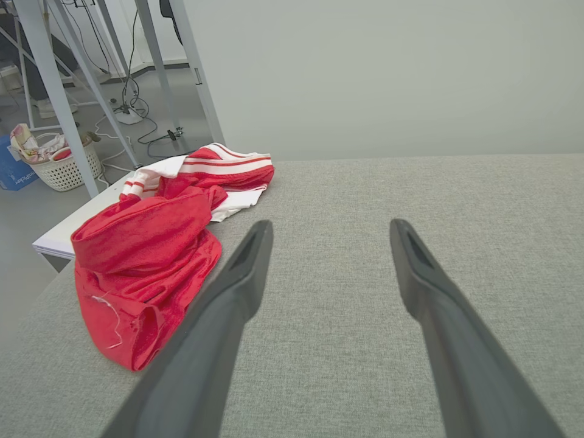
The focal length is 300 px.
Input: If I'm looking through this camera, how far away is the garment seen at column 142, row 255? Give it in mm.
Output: 275 mm
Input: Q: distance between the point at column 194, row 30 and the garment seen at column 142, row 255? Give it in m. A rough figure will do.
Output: 0.51 m
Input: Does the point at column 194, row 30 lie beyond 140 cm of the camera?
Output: No
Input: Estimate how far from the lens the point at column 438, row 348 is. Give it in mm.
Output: 65 mm
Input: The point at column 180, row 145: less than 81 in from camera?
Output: Yes
